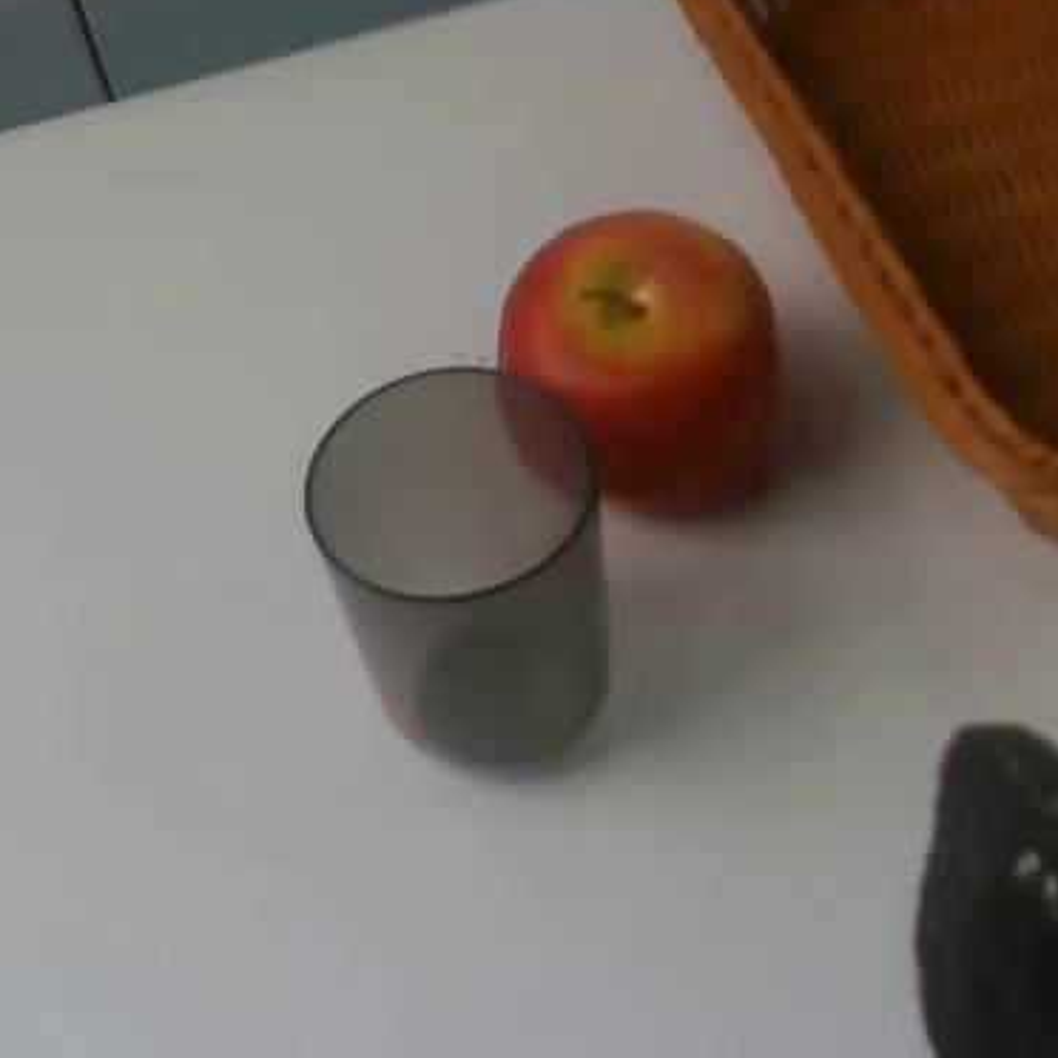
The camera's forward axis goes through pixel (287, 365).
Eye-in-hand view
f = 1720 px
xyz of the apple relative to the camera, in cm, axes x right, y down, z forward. (9.4, -0.4, 46.1)
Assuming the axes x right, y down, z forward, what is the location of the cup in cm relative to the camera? (4.5, 5.0, 44.6)
